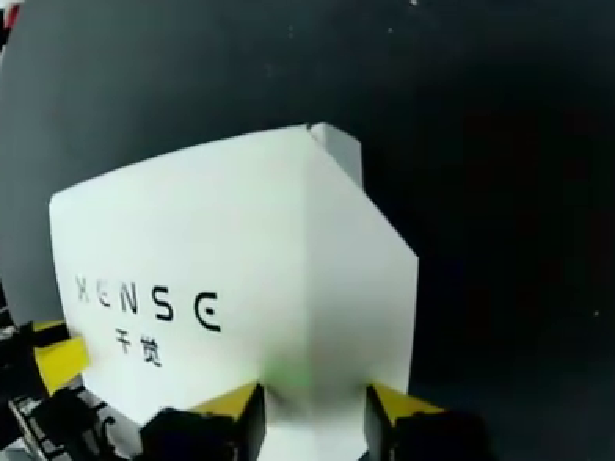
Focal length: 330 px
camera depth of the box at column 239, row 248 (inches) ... 4.1
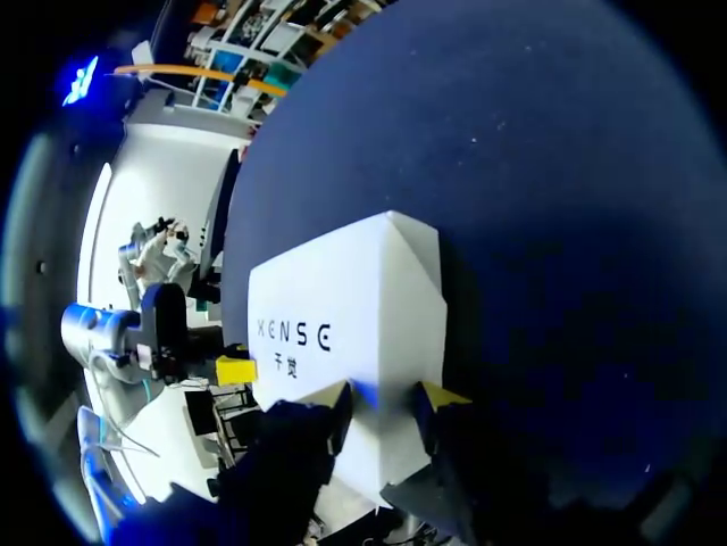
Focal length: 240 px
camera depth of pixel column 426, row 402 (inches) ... 3.6
